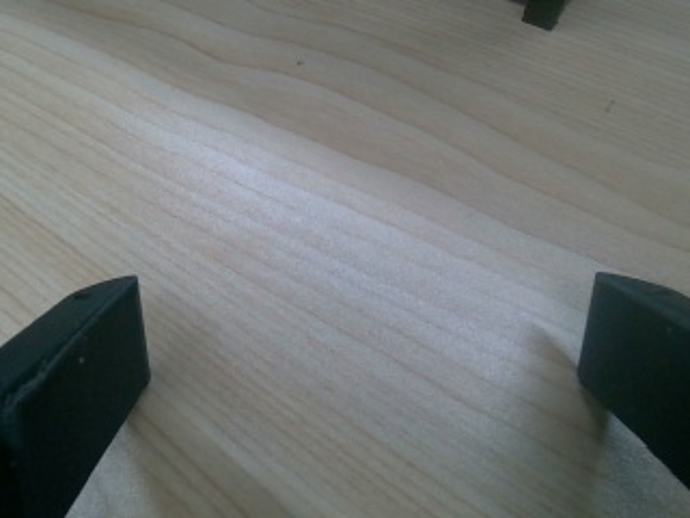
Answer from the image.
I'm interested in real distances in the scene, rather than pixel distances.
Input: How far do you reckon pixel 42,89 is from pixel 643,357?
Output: That's roughly 15.7 cm.
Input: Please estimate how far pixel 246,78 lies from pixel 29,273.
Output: About 7.8 cm apart.
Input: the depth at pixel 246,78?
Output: Maybe 13.5 cm.
